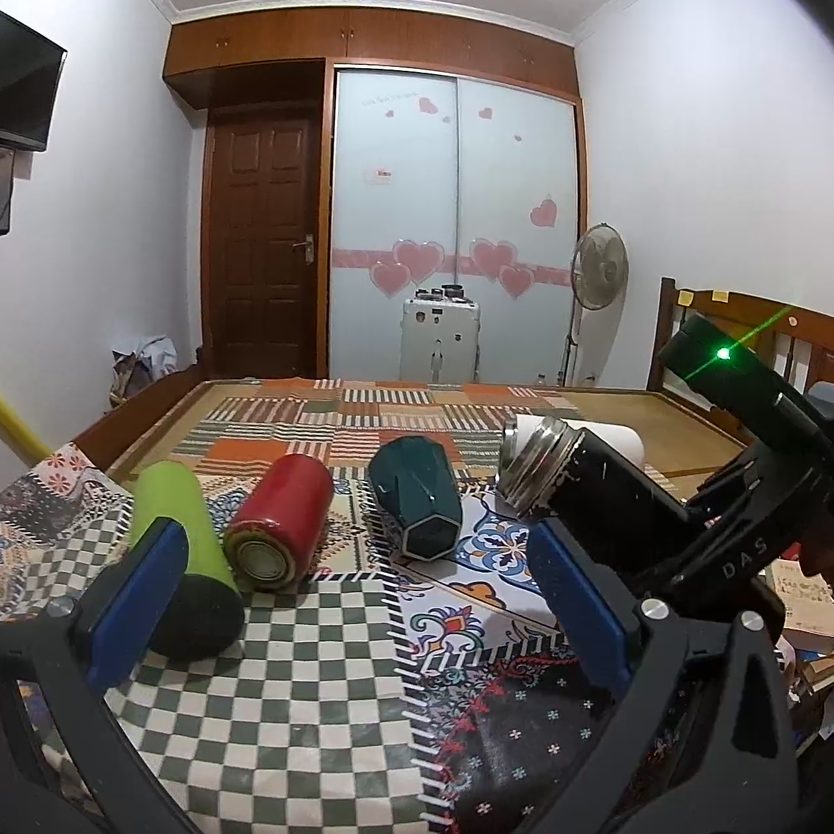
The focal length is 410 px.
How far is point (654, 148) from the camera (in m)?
1.229
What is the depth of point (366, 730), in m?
0.149
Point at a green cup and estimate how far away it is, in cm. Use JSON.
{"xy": [177, 492], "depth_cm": 26.5}
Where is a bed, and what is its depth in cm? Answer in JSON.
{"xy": [489, 402], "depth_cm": 126.5}
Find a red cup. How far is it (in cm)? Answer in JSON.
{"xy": [277, 520], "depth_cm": 24.3}
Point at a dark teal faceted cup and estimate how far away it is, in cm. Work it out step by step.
Position in the image: (416, 500)
Endpoints: (385, 510), (456, 484)
Size in pixels = sqrt((456 - 385)^2 + (510 - 484)^2) = 76 px
Actual size ≈ 5.6 cm
Distance = focal length * actual size / size in pixels = 410 * 5.6 / 76 = 30.2 cm
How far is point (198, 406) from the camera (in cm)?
116.6
